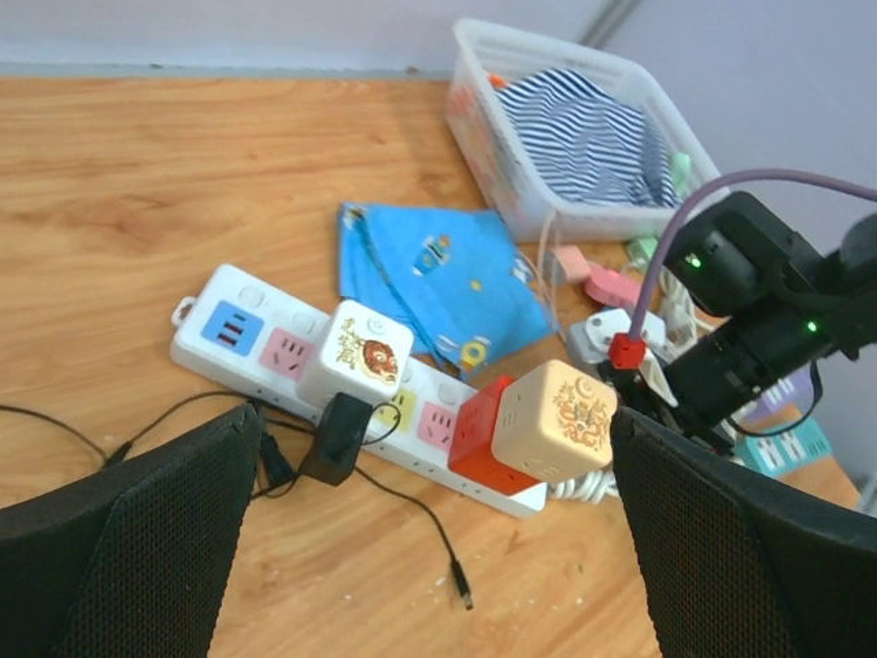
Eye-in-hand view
If a level laser beam moves downward across the image from its top, which of the black plug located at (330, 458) or the tiger cube located at (359, 357) does it cross first? The tiger cube.
Suppose another picture is butted against this photo's right edge. Is the white power strip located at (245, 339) nearer that shared border than the opposite edge? No.
If you crop this photo from the top edge downward, is the black plug the last of the two to be cut away, compared with the tiger cube located at (359, 357)? Yes.
